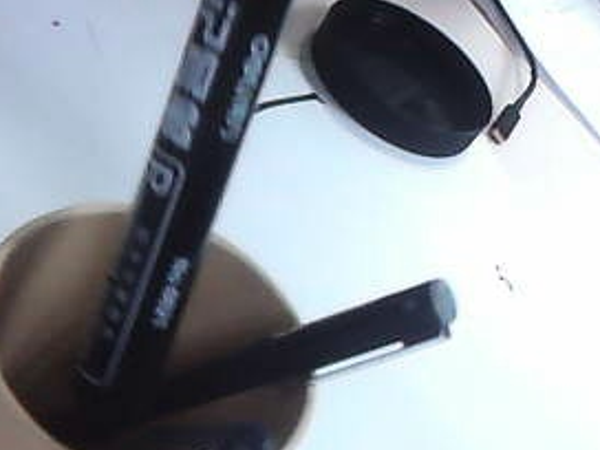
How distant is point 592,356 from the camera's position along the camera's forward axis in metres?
0.453

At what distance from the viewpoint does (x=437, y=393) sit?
0.387 meters

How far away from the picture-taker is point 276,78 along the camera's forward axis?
479 millimetres

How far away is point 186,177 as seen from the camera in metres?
0.200

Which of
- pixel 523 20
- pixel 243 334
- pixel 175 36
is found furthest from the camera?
pixel 523 20

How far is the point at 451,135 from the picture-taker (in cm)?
48.7

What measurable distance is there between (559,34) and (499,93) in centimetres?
12.7

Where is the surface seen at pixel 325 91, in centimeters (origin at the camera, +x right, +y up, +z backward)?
(1.3, 6.5, -49.2)

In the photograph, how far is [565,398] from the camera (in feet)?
1.388

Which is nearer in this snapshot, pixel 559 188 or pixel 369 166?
pixel 369 166

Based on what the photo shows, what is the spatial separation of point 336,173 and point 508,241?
0.096 metres

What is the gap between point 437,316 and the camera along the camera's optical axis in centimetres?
20.7

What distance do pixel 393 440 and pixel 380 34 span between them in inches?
9.80

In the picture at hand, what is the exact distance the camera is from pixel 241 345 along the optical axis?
25.1 cm

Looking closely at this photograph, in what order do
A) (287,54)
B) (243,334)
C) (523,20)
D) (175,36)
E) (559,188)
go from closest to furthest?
1. (243,334)
2. (175,36)
3. (287,54)
4. (559,188)
5. (523,20)

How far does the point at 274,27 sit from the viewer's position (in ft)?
0.633

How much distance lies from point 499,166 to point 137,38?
0.649 ft

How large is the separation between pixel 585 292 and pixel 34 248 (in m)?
0.329

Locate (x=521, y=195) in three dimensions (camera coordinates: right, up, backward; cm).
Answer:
(11.6, 1.6, -51.8)

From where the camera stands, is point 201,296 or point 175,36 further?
point 175,36

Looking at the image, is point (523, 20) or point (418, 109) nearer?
point (418, 109)

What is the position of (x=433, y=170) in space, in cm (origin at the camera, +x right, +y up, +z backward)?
(6.6, 2.7, -49.2)

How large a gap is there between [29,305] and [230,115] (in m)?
0.074
